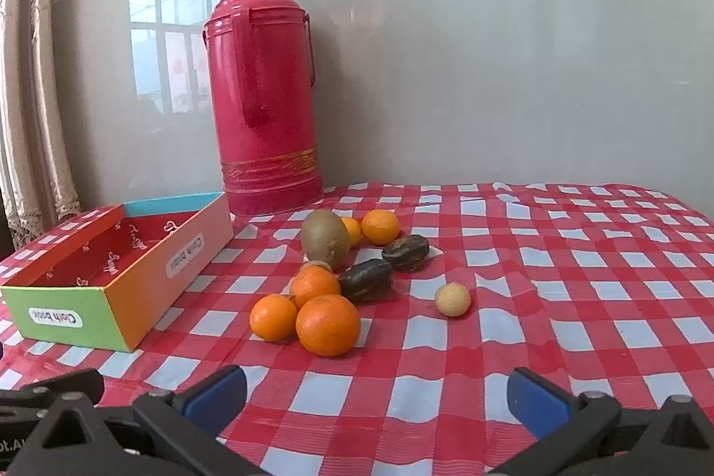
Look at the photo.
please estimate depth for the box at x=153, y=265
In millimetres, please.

approximately 300 millimetres

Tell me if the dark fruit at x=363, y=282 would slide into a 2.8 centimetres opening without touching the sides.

no

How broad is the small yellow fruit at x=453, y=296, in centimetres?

approximately 2.5 centimetres

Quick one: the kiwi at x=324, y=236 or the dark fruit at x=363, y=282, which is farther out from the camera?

the kiwi

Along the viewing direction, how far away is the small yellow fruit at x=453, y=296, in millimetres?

approximately 282 millimetres

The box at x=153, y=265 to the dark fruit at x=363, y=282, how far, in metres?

approximately 0.179 metres

